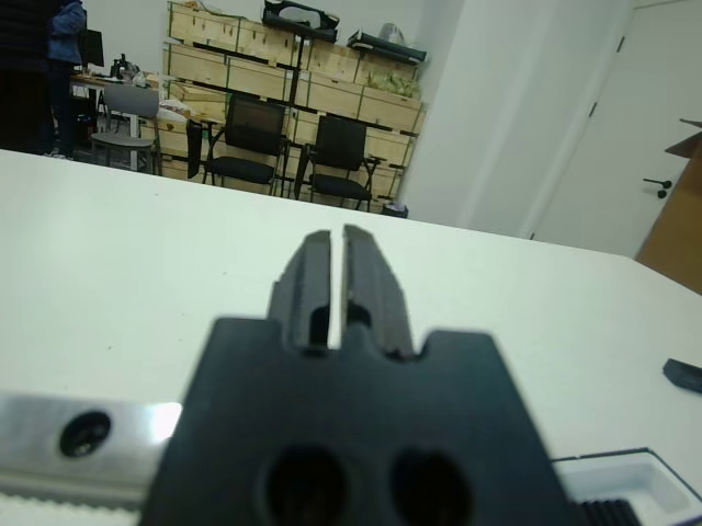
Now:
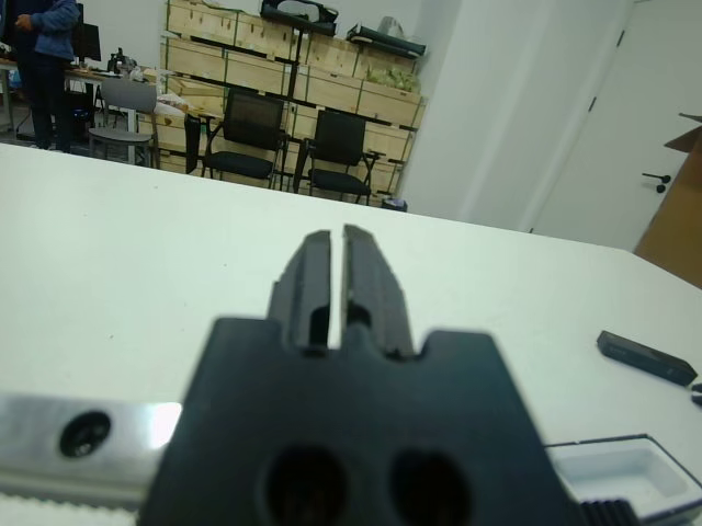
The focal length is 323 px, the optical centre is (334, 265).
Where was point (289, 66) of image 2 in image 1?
[290, 72]
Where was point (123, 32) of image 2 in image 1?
[126, 38]
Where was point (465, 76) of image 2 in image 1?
[466, 82]
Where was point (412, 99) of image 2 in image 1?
[413, 105]
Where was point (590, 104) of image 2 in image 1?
[591, 110]
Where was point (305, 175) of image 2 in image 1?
[306, 180]
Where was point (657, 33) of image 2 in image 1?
[657, 39]
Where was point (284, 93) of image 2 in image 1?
[286, 99]
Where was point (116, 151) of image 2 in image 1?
[118, 156]
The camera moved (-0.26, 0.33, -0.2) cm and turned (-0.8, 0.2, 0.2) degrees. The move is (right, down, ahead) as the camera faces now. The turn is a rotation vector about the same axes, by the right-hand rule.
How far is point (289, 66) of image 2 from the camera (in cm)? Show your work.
Match in image 1: (290, 72)
Lens distortion: small
With the camera's turn undone = (290, 72) rotated by (0.8, -0.2, -0.2) degrees = (288, 66)
Parallax in x = 288 - 289 = -1 px, too small to triangulate
Depth ≈ 273.7 cm
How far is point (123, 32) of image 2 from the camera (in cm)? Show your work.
Match in image 1: (126, 38)
Lens distortion: small
With the camera's turn undone = (126, 38) rotated by (0.8, -0.2, -0.2) degrees = (121, 31)
Parallax in x = 121 - 123 = -2 px, too small to triangulate
Depth ≈ 272.5 cm
